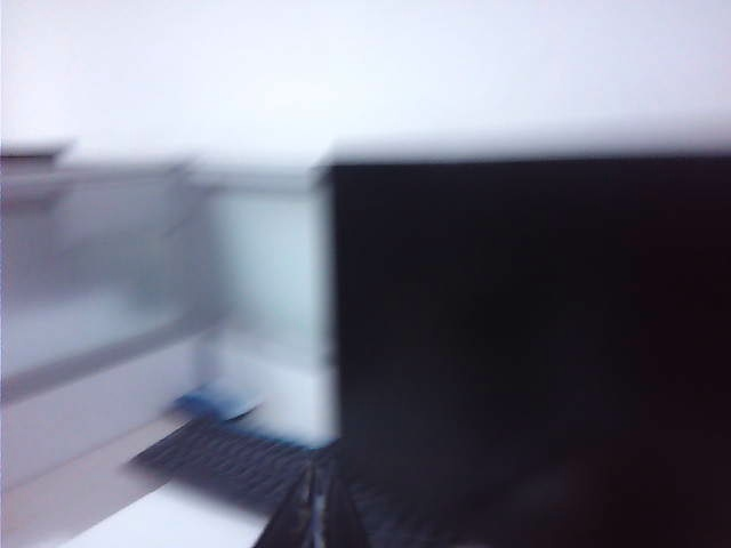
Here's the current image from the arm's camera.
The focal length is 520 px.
Prompt: Depth check: is pixel (x=685, y=322) in front of pixel (x=106, y=298) from the camera's point of view?
(1) Yes
(2) No
Response: 1

Prompt: Need to know how much deeper pixel (x=181, y=531) is than pixel (x=669, y=499).
(1) 26 cm
(2) 41 cm
(3) 66 cm
(4) 105 cm
Response: 1

Prompt: Estimate how far from the lens pixel (x=515, y=408) is.
(1) 61 cm
(2) 38 cm
Response: 2

Prompt: Depth to pixel (x=66, y=282), please.
(1) 72 cm
(2) 48 cm
Response: 1

Prompt: How far into the scene is pixel (x=268, y=403), counting from the camera?
(1) 87 cm
(2) 42 cm
Response: 1

